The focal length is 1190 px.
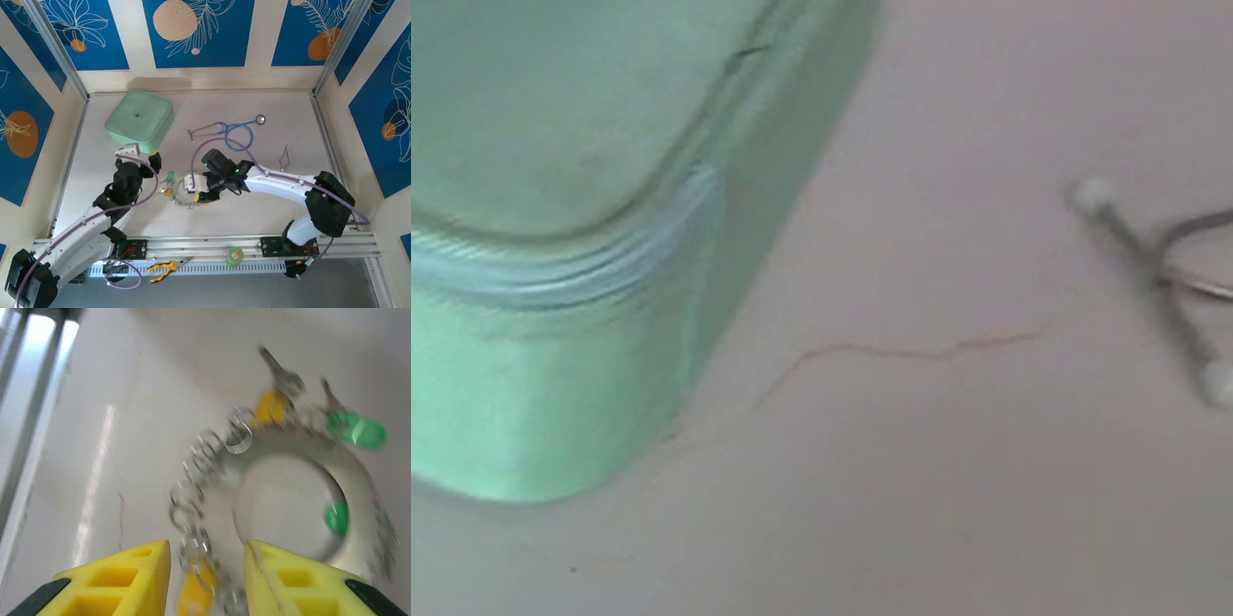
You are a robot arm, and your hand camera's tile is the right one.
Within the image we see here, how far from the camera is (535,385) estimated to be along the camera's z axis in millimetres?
245

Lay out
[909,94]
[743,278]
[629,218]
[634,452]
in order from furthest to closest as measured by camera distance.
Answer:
[909,94]
[743,278]
[634,452]
[629,218]

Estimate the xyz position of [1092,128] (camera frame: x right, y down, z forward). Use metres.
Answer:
(0.095, -0.064, 0.421)

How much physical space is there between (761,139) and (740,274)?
0.168 feet

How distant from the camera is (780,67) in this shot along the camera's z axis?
0.277 m

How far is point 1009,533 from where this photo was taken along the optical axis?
310mm

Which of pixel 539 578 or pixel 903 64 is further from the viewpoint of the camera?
pixel 903 64

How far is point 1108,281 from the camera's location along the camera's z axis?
14.77 inches

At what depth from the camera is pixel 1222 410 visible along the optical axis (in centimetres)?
35.1

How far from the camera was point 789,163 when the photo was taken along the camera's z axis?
325 millimetres

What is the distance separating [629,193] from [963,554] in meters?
0.131

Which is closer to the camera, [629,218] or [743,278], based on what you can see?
[629,218]

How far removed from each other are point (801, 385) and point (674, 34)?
0.105 m

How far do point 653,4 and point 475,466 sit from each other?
11.5 cm

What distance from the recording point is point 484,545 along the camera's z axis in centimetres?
27.6

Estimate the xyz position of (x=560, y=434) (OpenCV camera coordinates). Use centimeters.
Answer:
(-5.8, 2.7, 26.3)

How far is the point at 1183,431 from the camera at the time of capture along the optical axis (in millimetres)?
344

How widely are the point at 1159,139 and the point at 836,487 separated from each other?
0.197 meters

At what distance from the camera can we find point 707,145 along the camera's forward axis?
25.1 centimetres

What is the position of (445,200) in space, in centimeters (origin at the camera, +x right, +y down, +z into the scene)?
(-7.1, -2.0, 22.0)

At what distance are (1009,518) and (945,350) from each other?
53mm

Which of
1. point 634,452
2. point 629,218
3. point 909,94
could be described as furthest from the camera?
point 909,94

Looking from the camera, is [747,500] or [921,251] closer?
[747,500]
